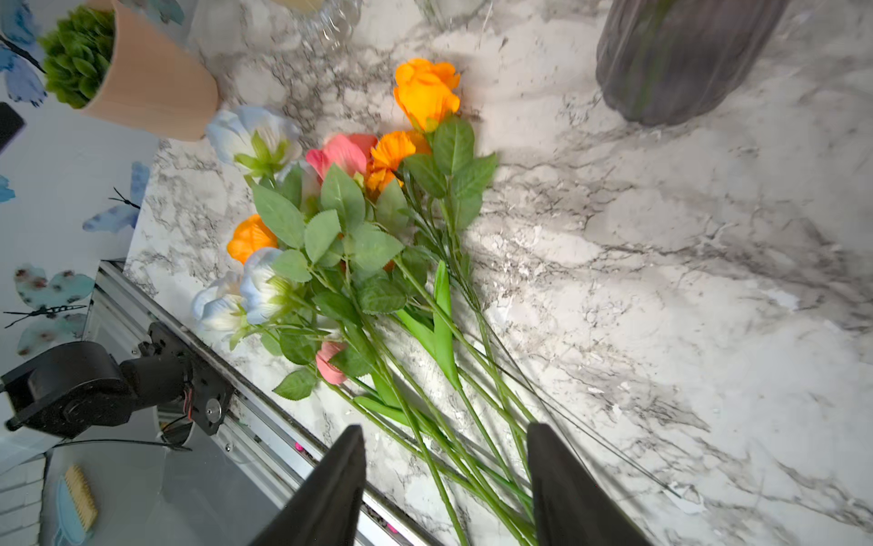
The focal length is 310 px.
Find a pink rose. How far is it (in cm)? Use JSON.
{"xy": [343, 152], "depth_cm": 27.7}
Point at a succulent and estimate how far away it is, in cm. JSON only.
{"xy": [77, 46], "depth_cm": 35.1}
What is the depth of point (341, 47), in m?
0.36
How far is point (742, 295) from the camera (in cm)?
22.0
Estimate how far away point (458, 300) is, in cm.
29.9
